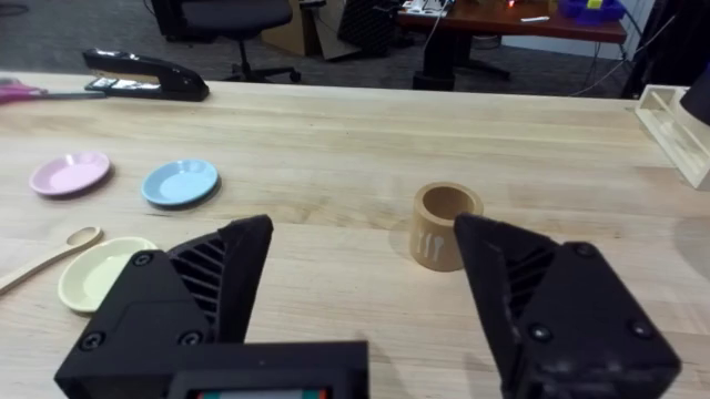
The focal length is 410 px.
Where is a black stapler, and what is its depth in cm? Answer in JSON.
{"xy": [145, 73], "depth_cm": 59.6}
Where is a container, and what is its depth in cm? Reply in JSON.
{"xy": [445, 226], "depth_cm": 32.8}
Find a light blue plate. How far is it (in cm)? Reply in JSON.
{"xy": [179, 182], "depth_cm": 45.1}
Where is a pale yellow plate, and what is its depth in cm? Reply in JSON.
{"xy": [102, 273], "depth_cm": 35.2}
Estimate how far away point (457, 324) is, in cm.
32.3
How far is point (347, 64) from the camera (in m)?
2.887
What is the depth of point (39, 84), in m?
0.642
